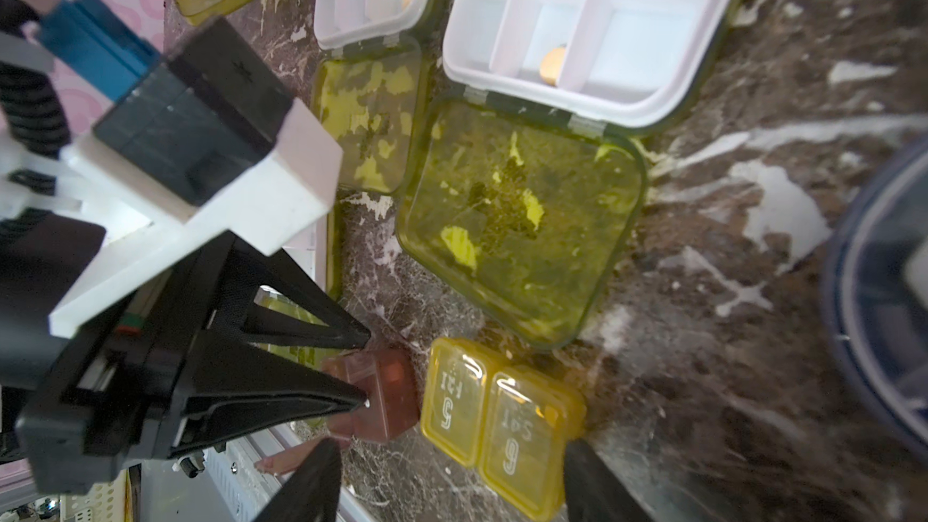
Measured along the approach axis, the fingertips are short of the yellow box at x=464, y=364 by 3.9 cm.
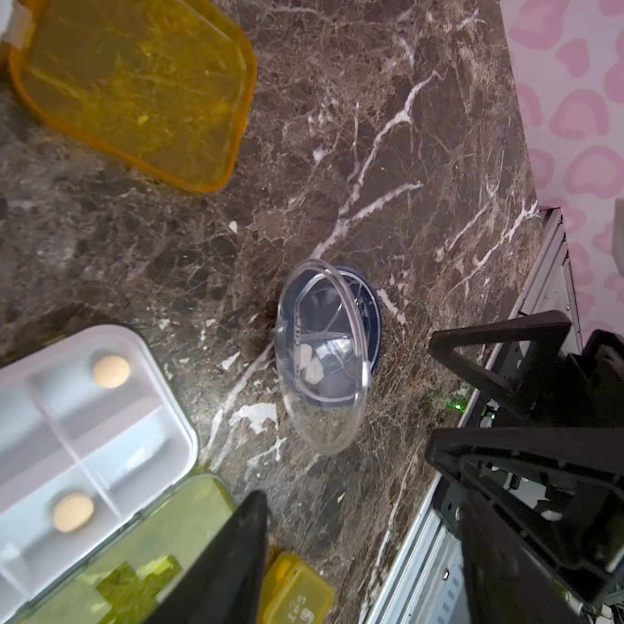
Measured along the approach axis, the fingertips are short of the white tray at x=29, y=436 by 1.8 cm.
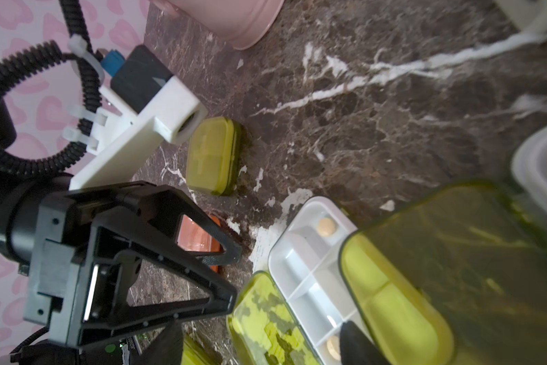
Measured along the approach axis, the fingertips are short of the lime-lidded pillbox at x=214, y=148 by 15.2 cm.
